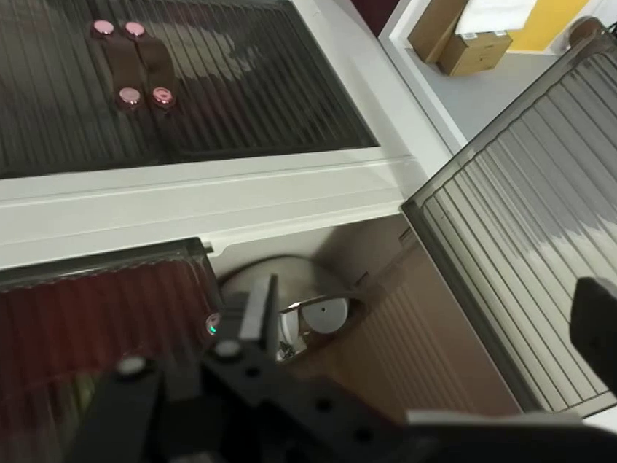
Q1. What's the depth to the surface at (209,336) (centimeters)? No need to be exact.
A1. It's 33 centimeters away.

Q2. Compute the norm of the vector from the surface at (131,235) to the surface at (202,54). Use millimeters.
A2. Around 217 millimeters, point to point.

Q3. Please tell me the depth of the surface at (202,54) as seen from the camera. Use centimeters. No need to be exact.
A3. That's 49 centimeters.

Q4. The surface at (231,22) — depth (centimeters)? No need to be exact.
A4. I'd say 53 centimeters.

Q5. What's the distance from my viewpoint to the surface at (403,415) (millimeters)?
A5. About 552 millimeters from the camera.

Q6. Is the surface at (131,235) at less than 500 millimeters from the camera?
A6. yes

